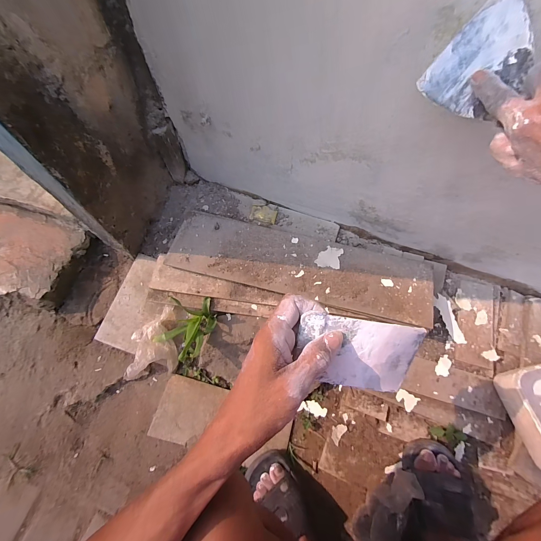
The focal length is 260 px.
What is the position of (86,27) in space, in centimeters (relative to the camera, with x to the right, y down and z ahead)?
(-27.3, -36.0, 38.6)

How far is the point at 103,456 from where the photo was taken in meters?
0.572

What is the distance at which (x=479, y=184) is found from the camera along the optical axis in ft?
1.417

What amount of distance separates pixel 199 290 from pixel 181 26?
46.3cm

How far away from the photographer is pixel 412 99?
36.5 centimetres

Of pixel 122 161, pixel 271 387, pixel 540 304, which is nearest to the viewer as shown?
pixel 271 387

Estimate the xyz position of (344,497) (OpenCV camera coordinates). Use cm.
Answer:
(15.4, 47.1, 53.9)

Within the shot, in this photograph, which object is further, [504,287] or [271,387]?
[504,287]

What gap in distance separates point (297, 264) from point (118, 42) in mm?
509

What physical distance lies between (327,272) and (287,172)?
240 mm

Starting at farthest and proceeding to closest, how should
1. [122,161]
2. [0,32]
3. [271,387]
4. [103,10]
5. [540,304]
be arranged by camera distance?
[540,304] > [122,161] > [103,10] > [0,32] > [271,387]

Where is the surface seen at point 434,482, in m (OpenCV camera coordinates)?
(0.313, 0.406, 0.498)

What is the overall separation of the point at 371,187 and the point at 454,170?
0.141 m

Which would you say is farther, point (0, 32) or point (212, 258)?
point (212, 258)

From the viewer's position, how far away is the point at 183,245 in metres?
0.618

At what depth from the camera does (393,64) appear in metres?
0.343

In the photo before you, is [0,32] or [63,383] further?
[63,383]

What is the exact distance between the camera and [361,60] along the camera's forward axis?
0.356 meters

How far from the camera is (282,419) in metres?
0.190

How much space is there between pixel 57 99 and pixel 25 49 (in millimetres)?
60

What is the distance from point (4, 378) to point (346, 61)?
3.187ft

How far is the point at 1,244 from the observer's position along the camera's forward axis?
0.645 meters

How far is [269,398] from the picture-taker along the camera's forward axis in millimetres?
191
